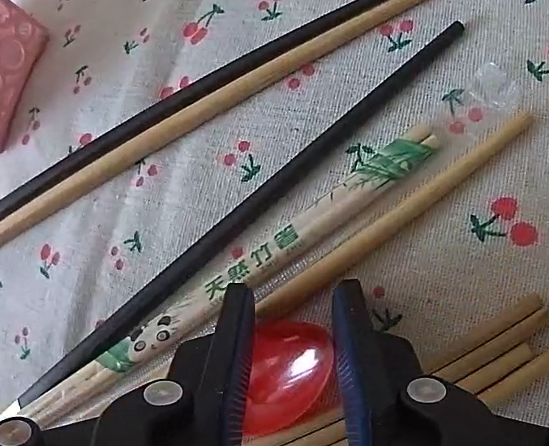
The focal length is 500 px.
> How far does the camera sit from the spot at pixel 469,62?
The camera is 12.8 cm from the spot at pixel 469,62.
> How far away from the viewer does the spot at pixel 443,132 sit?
12.6 cm.
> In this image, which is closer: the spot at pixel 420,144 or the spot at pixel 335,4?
It's the spot at pixel 420,144.
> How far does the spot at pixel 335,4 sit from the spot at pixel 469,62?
Roughly 4.9 cm.
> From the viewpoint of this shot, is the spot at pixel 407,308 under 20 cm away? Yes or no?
Yes.
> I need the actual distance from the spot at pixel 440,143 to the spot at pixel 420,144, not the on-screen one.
About 0.6 cm apart.
